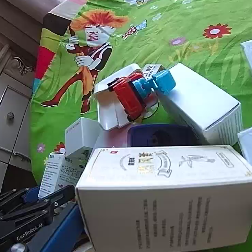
- What depth does the camera see the long cream carton near (169, 197) at?
- It's 9.7 cm away.
- Based on this photo, what's the distance between the long cream carton near (169, 197) and the red toy car near (129, 96)?
- It's about 10.2 cm.
- Distance of the spot at (39, 163) relative to the spot at (79, 185)?
- They're about 27.5 cm apart.
